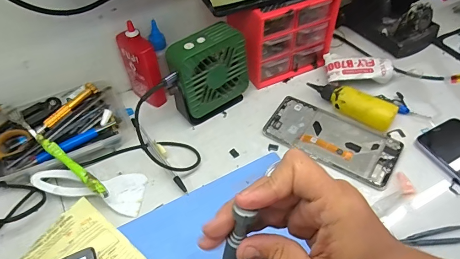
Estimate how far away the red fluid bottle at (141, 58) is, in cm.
47.1
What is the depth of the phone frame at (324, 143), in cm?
45.0
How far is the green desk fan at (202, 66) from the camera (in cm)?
45.7
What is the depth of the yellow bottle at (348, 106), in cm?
47.2
